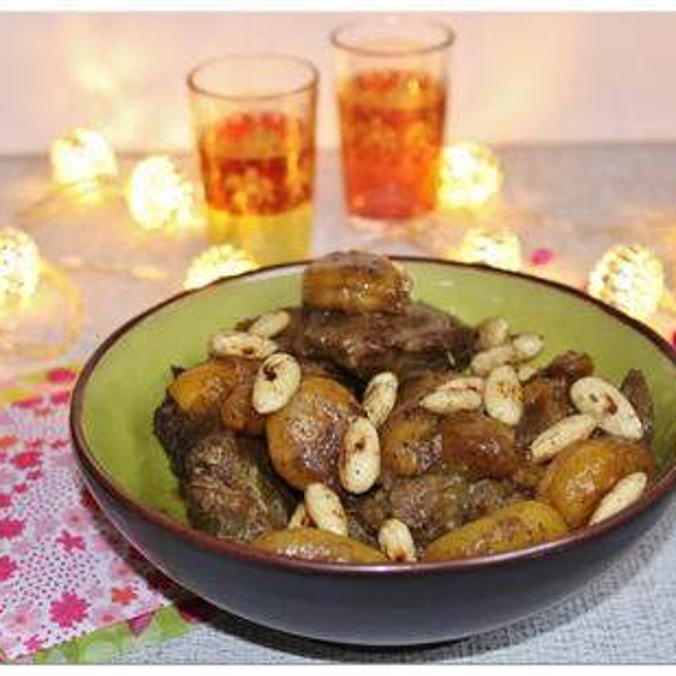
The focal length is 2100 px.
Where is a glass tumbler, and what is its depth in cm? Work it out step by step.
Location: (390, 114)
Edge pixels: (388, 224), (394, 18)
Size in pixels = √((394 - 388)² + (224 - 18)²) = 206 px
True size ≈ 10.7 cm
Distance = focal length · true size / size in pixels = 2100 · 10.7 / 206 = 109.1 cm
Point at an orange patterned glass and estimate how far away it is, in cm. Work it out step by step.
Location: (257, 152)
Edge pixels: (248, 57), (267, 263)
Size in pixels = √((267 - 248)² + (263 - 57)²) = 207 px
True size ≈ 10.2 cm
Distance = focal length · true size / size in pixels = 2100 · 10.2 / 207 = 103.5 cm
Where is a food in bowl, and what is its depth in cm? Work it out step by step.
Location: (399, 427)
Edge pixels: (158, 414), (648, 445)
Size in pixels = √((648 - 158)² + (445 - 414)²) = 491 px
True size ≈ 18.3 cm
Distance = focal length · true size / size in pixels = 2100 · 18.3 / 491 = 78.3 cm
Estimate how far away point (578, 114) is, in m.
1.239
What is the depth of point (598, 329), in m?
0.845
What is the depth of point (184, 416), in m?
0.805
